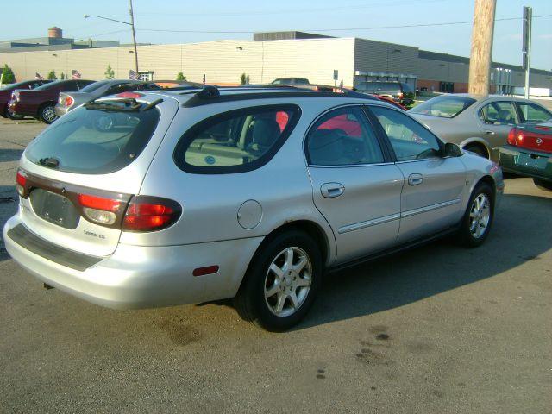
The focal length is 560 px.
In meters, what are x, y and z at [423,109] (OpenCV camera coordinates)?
(2.75, -1.82, 10.38)

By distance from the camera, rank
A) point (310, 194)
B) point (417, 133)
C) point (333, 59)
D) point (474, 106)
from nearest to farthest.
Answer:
point (310, 194) → point (417, 133) → point (474, 106) → point (333, 59)

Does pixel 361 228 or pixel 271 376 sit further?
pixel 361 228

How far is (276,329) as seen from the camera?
12.6ft

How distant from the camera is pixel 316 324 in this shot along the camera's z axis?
404 cm

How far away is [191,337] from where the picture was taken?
3.81 meters

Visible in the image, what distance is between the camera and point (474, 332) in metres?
3.98

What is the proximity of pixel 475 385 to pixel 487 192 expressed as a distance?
3092 millimetres

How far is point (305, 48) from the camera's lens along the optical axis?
59125 millimetres

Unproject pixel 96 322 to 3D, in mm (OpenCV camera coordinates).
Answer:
(-1282, 821, 3986)

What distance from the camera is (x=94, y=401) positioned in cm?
304

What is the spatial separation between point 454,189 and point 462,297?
1.16 meters

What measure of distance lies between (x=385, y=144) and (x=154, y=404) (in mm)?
2734

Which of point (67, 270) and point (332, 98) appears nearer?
point (67, 270)

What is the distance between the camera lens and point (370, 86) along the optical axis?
3566cm

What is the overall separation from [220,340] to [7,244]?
1630mm

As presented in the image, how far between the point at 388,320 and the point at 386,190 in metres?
1.02

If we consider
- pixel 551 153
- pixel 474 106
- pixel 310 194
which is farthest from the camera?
pixel 474 106

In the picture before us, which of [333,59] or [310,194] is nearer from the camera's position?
[310,194]

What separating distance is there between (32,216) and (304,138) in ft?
6.37

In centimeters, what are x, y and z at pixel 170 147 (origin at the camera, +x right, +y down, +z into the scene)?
(-62, -35, 329)

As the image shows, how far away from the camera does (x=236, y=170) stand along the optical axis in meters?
3.49

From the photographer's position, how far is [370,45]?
191ft
